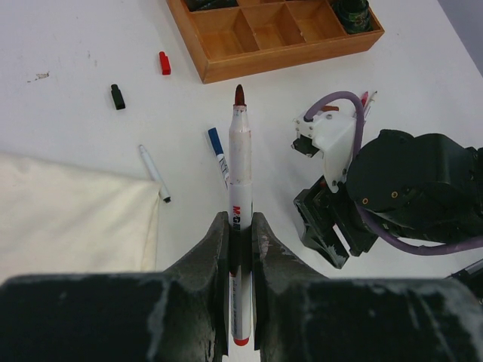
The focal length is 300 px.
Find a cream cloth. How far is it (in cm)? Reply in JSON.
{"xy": [71, 219], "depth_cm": 32.2}
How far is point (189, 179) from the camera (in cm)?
38.6
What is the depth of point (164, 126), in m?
0.400
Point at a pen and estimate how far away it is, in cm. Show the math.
Position in the image: (145, 154)
Opposite edges: (140, 145), (168, 202)
Size in pixels = √((168 - 140)² + (202 - 145)²) = 64 px
Actual size ≈ 8.4 cm
Depth = focal length · actual size / size in pixels = 300 · 8.4 / 64 = 39.4 cm
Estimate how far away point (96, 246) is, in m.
0.319
